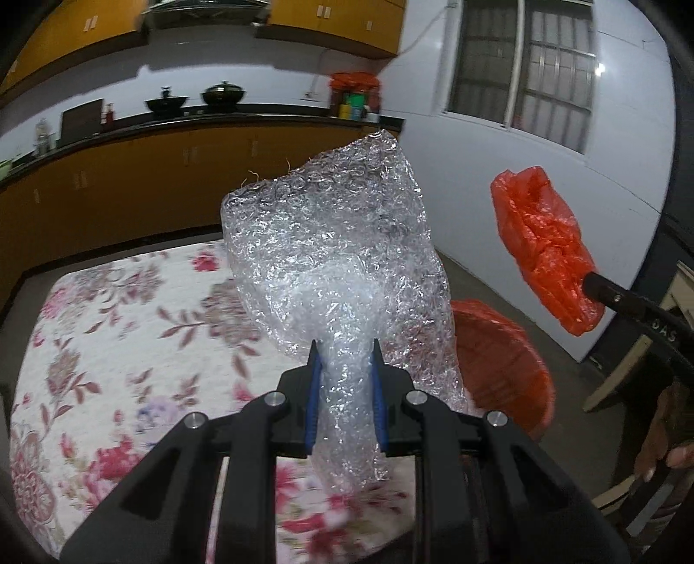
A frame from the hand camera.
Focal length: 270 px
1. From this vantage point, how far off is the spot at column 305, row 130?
approx. 151.8 cm
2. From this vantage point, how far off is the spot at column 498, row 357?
approx. 42.1 cm
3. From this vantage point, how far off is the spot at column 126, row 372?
approx. 22.8 cm
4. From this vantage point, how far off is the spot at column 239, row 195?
approx. 15.0 cm
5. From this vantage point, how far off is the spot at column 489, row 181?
approx. 136.4 cm
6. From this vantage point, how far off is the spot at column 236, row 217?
approx. 14.6 cm
